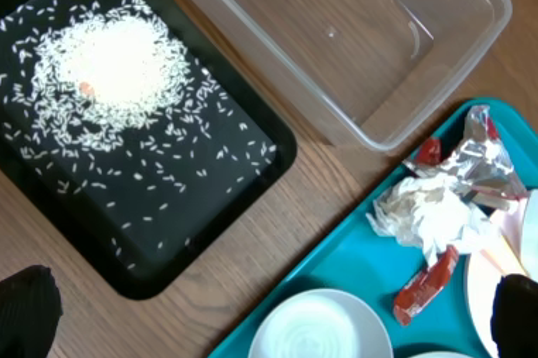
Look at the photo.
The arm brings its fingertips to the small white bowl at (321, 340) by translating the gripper 0.040 metres to the right, 0.273 metres down and 0.210 metres forward.
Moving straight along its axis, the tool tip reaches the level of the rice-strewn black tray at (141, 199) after 0.255 metres.
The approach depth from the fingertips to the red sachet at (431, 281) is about 0.243 metres.
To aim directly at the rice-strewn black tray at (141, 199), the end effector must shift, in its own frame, down.
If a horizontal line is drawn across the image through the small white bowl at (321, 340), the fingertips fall above it.
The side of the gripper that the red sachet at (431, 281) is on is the right.
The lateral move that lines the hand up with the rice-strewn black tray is 0.115 metres to the left.
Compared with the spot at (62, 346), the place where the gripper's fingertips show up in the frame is higher.
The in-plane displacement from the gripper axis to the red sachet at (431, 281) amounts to 0.141 metres to the right and 0.236 metres down.
